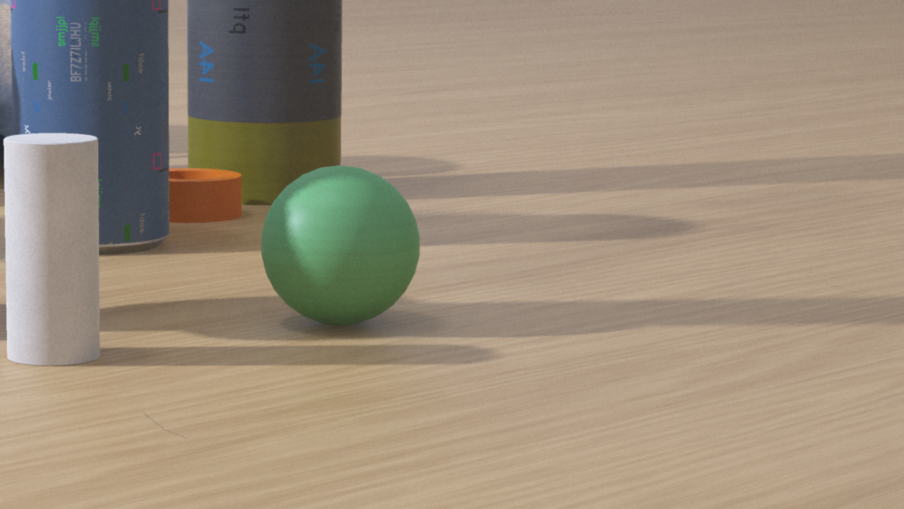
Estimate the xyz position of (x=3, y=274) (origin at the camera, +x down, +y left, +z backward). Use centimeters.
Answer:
(0.8, 17.8, -95.0)

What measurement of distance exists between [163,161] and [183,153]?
349 mm

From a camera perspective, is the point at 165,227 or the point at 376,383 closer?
the point at 376,383

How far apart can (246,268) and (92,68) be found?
0.105 meters

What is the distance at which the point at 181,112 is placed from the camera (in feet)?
5.213

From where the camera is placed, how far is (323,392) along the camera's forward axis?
74.6 centimetres

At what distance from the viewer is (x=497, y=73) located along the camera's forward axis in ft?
6.334

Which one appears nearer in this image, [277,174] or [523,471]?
[523,471]

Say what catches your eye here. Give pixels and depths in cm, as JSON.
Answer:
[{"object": "cylinder", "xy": [51, 249], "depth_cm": 77.2}]

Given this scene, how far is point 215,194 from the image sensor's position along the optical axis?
1097 millimetres

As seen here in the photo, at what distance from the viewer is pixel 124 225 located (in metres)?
1.000

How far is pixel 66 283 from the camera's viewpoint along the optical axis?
77.5 cm

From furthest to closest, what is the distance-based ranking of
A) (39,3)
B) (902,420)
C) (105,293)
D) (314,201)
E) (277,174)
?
(277,174), (39,3), (105,293), (314,201), (902,420)

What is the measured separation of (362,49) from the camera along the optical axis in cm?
215.8

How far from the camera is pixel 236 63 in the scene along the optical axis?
114.6 cm

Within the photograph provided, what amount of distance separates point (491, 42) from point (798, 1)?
2.995 feet

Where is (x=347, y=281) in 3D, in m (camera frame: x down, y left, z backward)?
(0.009, 0.036, -0.829)

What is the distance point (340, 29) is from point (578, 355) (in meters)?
0.406
